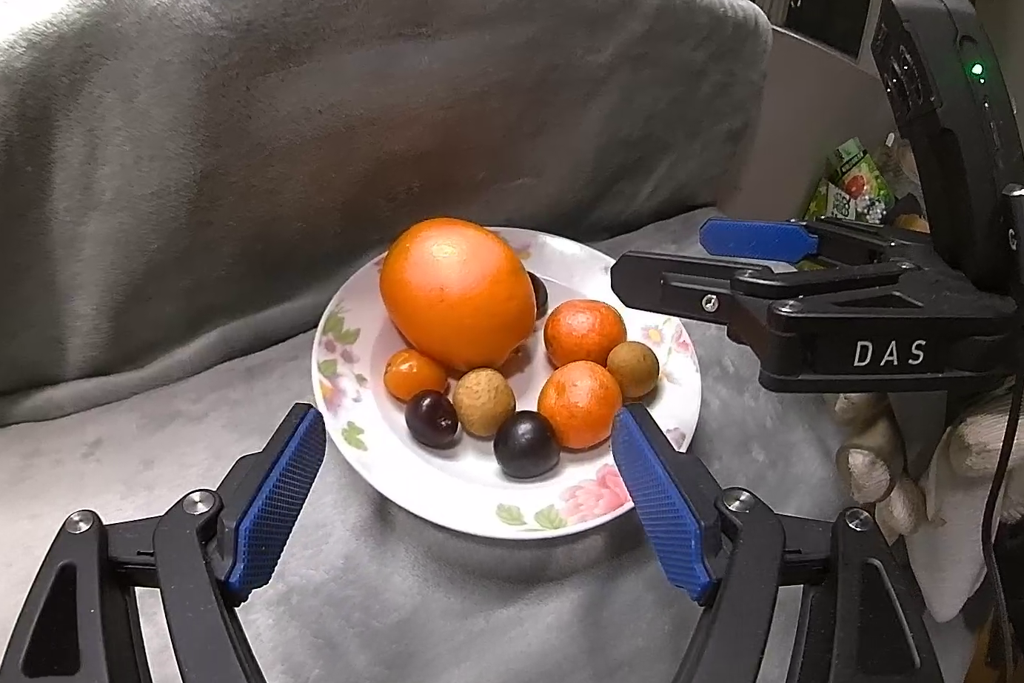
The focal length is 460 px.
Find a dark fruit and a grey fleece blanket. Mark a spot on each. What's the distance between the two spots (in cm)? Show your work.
Dark fruit: pixel (524, 442), depth ≈ 17.0 cm
Grey fleece blanket: pixel (138, 171), depth ≈ 14.5 cm
Difference across the image ≈ 19.0 cm
Depth difference = 17.0 - 14.5 = 2.5 cm
Total distance = sqrt(difference across the image^2 + depth difference^2) = sqrt(19.0^2 + 2.5^2) = 19.2 cm
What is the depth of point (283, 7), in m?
0.14
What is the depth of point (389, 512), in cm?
16.8
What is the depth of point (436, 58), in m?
0.19
